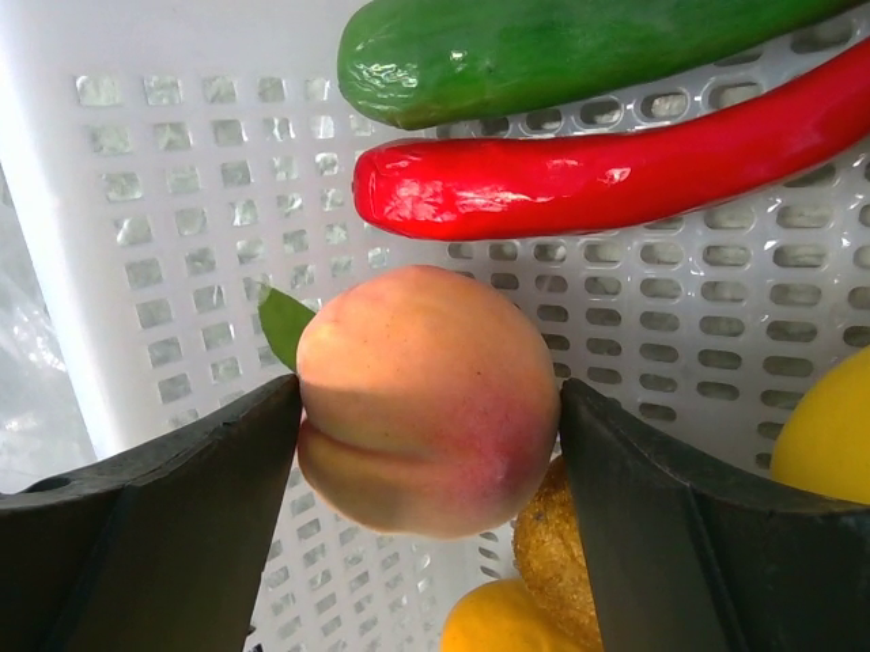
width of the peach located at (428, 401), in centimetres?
6 centimetres
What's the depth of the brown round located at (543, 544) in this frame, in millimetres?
143 millimetres
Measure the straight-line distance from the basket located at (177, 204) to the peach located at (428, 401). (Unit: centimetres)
8 centimetres
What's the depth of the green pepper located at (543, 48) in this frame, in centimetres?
11 centimetres
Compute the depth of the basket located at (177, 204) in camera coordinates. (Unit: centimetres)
13 centimetres
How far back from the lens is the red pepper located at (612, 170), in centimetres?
12 centimetres
